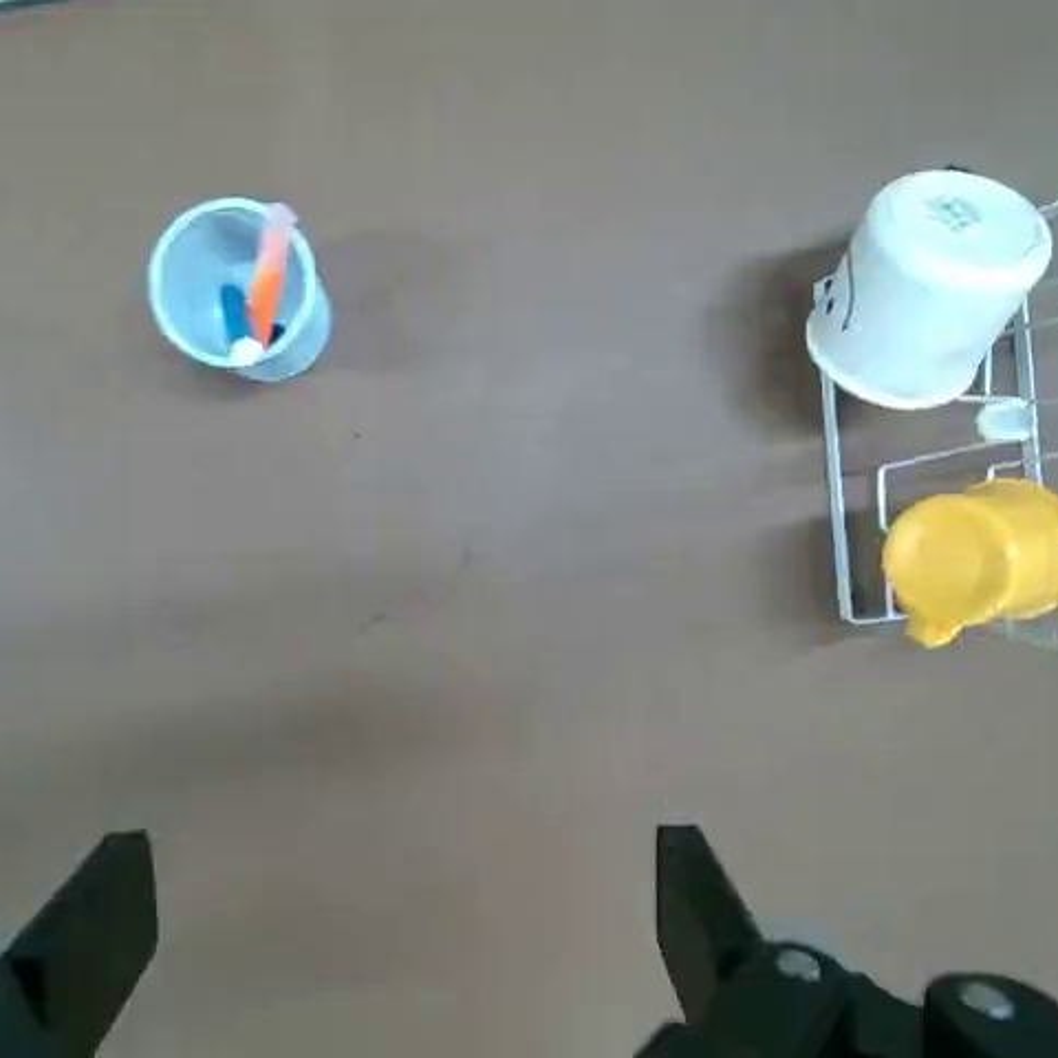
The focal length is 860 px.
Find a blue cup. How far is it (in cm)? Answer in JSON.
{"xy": [208, 247], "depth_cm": 48.2}
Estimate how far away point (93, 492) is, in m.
0.563
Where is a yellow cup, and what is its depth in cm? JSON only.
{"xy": [997, 549], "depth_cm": 40.5}
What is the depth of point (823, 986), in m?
0.092
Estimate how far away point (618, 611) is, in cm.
56.7
